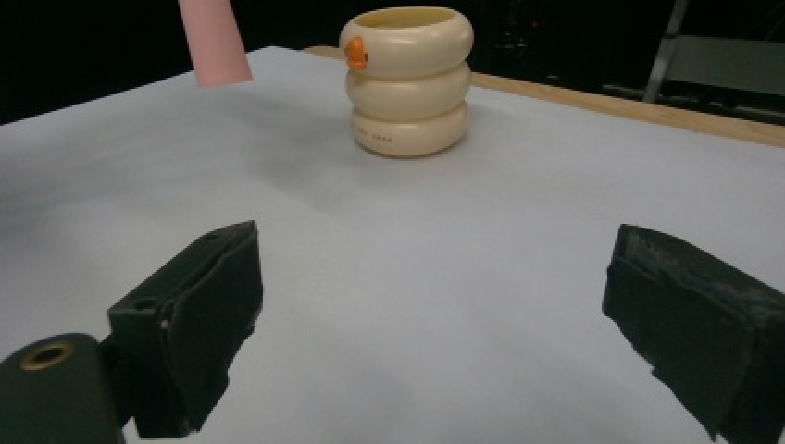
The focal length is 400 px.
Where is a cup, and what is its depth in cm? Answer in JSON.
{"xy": [408, 43], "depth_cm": 27.2}
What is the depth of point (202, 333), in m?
0.07
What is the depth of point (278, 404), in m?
0.17
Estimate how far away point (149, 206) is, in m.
0.30
